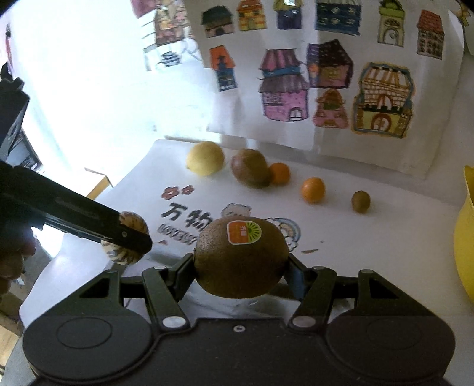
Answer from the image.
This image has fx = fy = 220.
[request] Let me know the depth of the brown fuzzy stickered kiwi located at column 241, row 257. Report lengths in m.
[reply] Maybe 0.115m.
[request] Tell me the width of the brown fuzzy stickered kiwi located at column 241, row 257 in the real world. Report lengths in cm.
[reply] Around 5.4cm, I'd say.
